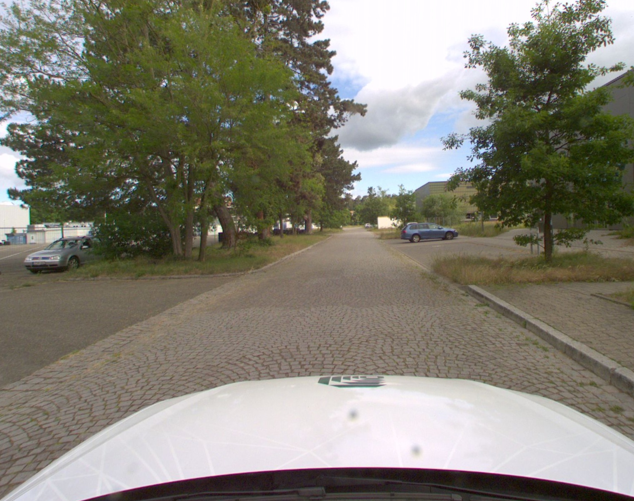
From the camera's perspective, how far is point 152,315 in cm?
820

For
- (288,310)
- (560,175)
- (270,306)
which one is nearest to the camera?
(288,310)

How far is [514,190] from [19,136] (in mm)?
22618

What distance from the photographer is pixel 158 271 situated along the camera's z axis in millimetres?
14428

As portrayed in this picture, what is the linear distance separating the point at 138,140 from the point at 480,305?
13428 millimetres

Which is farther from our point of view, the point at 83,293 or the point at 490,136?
the point at 83,293

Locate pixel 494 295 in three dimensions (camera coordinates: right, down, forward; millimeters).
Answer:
(3309, 816, 7322)

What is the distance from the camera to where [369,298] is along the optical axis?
26.9ft

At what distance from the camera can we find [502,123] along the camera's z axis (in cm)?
910

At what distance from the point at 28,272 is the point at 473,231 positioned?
30636 millimetres

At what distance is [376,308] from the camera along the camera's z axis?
23.2 ft

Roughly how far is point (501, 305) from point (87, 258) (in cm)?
1622

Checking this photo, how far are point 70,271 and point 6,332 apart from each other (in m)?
9.91

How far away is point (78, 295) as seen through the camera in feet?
35.8

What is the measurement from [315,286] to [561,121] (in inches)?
290

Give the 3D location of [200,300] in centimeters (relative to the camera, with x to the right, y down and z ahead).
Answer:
(-266, 111, 967)

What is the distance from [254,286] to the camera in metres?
11.1

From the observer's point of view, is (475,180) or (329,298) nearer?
(329,298)

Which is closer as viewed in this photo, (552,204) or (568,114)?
(568,114)

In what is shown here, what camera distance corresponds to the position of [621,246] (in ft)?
49.8

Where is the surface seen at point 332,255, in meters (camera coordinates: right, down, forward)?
(0.88, 0.22, 20.17)

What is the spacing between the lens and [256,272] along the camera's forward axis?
14.9m

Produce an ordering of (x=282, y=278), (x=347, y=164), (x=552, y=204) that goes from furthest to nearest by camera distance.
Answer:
1. (x=347, y=164)
2. (x=282, y=278)
3. (x=552, y=204)
